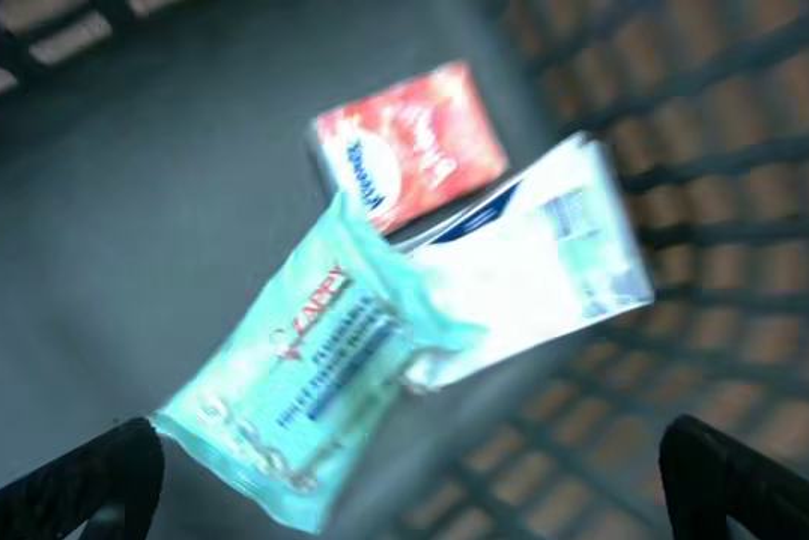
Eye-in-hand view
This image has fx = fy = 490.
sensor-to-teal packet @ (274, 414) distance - 182 millimeters.
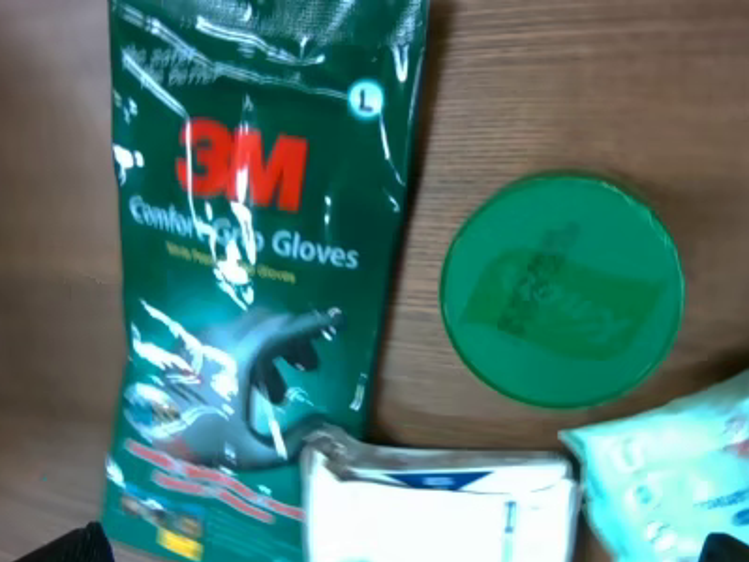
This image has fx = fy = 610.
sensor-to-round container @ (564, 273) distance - 163 millimeters.
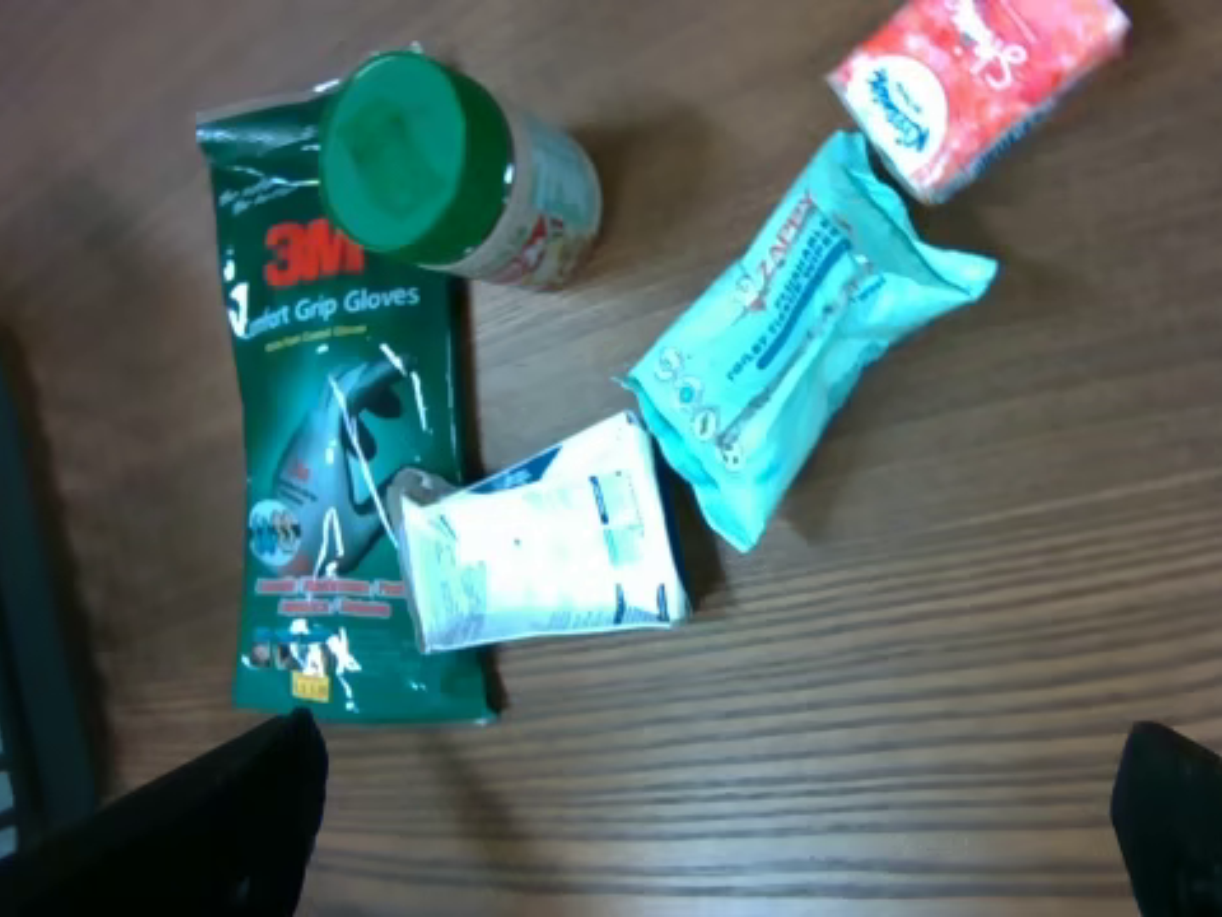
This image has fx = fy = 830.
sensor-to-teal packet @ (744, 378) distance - 274 millimeters.
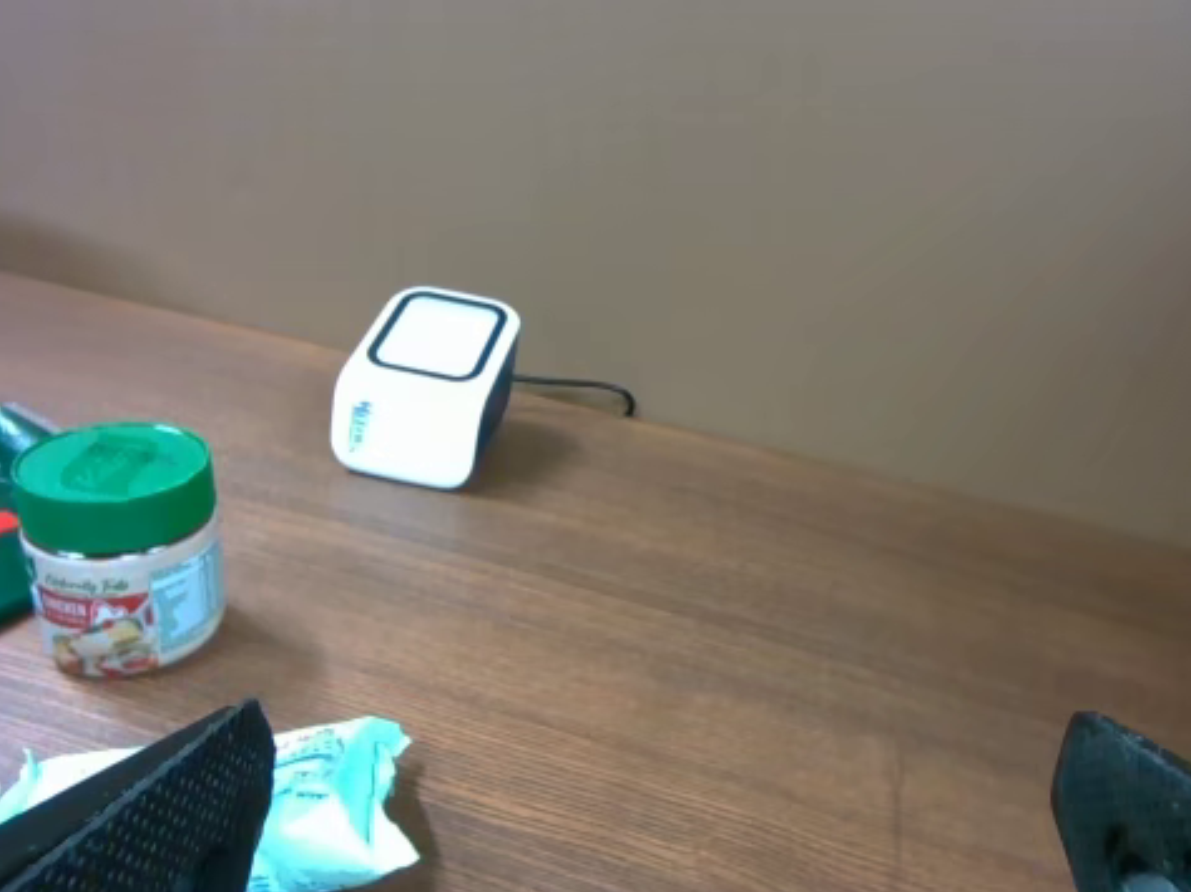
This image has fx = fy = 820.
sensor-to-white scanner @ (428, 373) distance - 490 millimeters.
